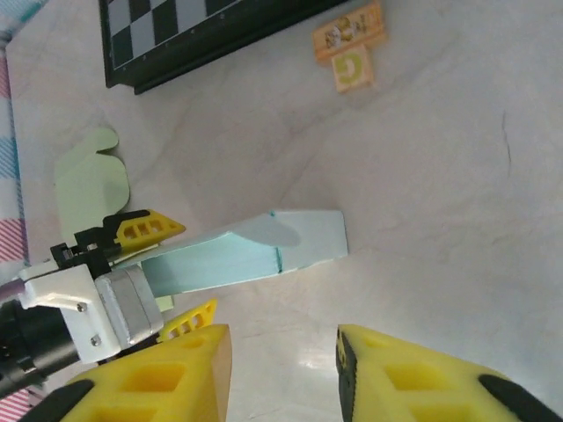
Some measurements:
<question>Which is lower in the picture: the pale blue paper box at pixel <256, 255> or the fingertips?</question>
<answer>the fingertips</answer>
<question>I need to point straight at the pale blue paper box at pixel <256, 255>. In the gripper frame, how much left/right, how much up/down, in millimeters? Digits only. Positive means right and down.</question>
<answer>[-16, 54]</answer>
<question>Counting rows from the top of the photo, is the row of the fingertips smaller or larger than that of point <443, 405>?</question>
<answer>smaller</answer>
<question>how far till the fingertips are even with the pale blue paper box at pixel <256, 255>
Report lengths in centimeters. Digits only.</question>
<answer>12.4</answer>
